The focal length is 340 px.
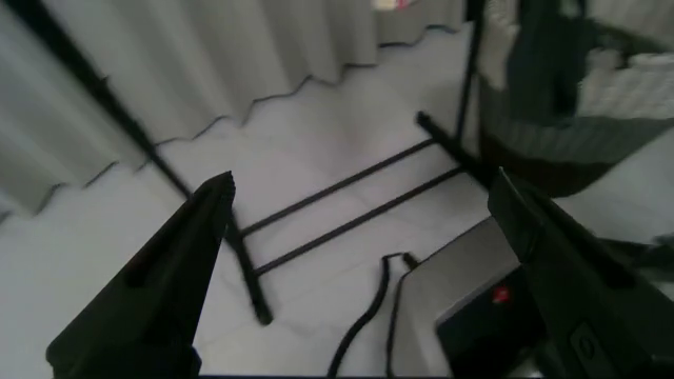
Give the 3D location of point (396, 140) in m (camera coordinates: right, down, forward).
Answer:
(0.209, -0.169, 1.169)

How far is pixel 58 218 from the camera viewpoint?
1.184m

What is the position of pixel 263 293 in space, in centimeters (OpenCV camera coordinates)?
(-18.8, 27.3, 91.0)

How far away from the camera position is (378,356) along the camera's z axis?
2.555ft

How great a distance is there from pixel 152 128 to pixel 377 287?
1.002 meters

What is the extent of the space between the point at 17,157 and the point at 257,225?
0.839 meters

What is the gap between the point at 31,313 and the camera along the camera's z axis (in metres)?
0.978

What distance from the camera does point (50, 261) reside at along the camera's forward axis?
42.51 inches

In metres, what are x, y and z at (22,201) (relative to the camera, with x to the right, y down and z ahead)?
(-1.063, 0.039, 1.162)

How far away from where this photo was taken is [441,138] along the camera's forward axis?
1.107 m

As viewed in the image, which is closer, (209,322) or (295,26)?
(209,322)

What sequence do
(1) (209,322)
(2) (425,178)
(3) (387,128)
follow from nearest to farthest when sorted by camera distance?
(1) (209,322) → (2) (425,178) → (3) (387,128)

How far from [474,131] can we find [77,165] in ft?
4.479

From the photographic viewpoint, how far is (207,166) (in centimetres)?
123.4

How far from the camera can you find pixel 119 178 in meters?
1.263

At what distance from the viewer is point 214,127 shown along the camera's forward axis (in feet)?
4.441

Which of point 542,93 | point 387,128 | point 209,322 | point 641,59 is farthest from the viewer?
point 387,128

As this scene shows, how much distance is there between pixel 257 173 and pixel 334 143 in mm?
283

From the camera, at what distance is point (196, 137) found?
1338 mm

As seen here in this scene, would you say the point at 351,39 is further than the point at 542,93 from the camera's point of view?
Yes

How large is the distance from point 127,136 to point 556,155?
35.59 inches

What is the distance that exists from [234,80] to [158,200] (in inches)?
19.94

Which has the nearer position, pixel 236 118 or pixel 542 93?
pixel 542 93
